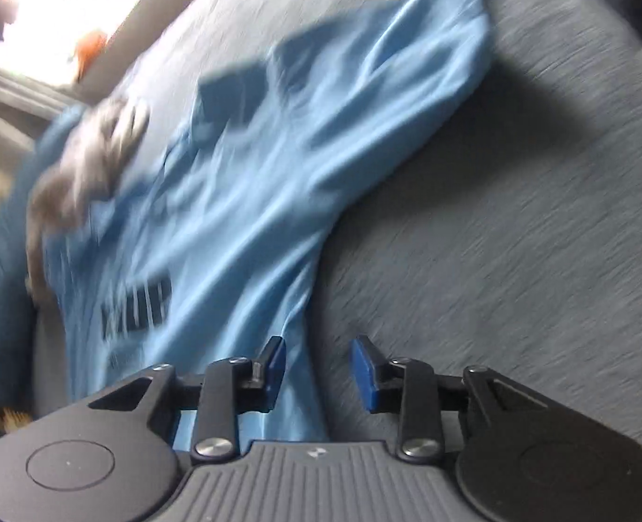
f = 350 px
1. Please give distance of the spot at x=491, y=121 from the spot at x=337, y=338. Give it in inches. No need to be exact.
5 in
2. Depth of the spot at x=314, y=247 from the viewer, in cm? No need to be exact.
17 cm
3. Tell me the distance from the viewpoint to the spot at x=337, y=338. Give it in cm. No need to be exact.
15 cm
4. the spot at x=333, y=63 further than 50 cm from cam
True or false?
false
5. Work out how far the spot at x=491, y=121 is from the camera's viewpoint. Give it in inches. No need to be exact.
5 in
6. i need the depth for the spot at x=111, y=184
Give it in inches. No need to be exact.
18 in
